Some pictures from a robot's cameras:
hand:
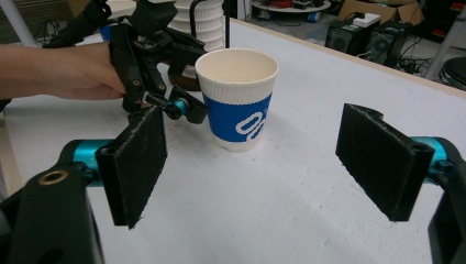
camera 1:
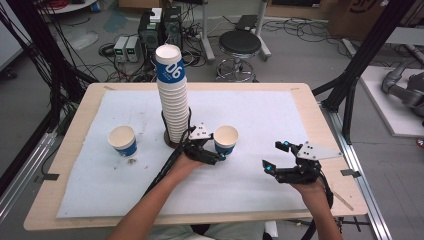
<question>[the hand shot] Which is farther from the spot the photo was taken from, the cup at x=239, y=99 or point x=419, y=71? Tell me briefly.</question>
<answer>My answer is point x=419, y=71.</answer>
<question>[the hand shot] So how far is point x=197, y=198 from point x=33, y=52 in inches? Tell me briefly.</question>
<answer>Somewhere around 8.9 in.</answer>
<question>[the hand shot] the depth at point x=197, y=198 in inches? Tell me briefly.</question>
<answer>8.7 in or so.</answer>
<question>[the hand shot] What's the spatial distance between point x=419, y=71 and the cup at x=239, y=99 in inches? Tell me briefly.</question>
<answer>Roughly 81.2 in in a straight line.</answer>
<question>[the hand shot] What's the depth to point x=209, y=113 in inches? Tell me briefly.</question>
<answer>About 9.6 in.</answer>
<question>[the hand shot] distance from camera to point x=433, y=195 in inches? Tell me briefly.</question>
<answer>Close to 8.7 in.</answer>
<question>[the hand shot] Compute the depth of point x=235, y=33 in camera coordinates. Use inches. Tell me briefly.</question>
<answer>Roughly 22.2 in.</answer>
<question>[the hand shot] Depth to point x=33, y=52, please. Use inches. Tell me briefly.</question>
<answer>9.6 in, roughly.</answer>
